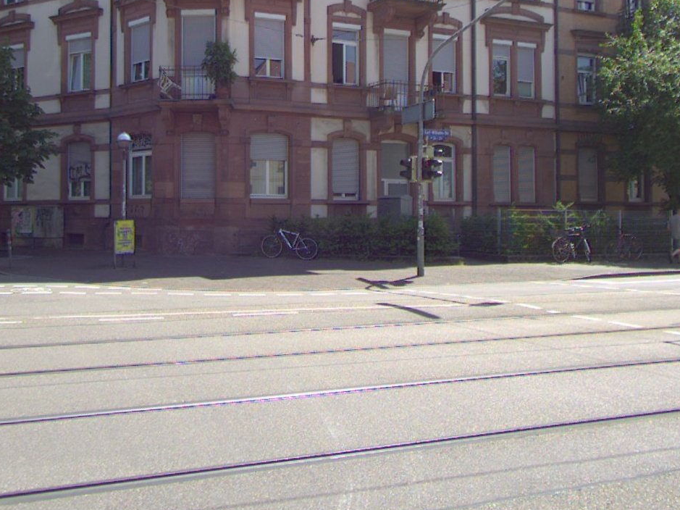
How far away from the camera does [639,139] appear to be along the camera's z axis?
2501 centimetres

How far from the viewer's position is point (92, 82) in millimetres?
23815

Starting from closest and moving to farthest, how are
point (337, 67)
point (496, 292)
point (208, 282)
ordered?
point (496, 292) → point (208, 282) → point (337, 67)

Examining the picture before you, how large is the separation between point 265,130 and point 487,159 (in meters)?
8.96

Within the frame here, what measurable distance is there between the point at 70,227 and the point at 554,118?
18798mm

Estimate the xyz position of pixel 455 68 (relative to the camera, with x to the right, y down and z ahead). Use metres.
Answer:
(4.10, -6.53, 26.57)

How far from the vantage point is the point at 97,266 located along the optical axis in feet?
62.7

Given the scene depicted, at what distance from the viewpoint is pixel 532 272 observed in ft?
64.4

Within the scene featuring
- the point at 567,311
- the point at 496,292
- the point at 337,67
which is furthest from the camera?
the point at 337,67

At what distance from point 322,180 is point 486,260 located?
583cm

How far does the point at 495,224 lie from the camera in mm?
22790

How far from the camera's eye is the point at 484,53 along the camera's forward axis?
27005 mm

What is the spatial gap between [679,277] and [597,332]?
383 inches

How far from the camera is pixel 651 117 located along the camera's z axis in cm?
2526

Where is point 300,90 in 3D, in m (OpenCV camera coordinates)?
(-1.31, -5.23, 23.31)

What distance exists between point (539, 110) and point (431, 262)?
406 inches

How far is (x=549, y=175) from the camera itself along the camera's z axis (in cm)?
2877

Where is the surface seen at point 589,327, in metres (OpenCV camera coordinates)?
(3.29, 0.90, 10.43)

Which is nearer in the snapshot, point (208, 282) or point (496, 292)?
point (496, 292)

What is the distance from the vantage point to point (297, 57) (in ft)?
76.1

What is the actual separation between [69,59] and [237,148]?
7.98 meters

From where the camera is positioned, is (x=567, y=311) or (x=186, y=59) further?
(x=186, y=59)

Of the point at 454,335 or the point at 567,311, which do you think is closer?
the point at 454,335
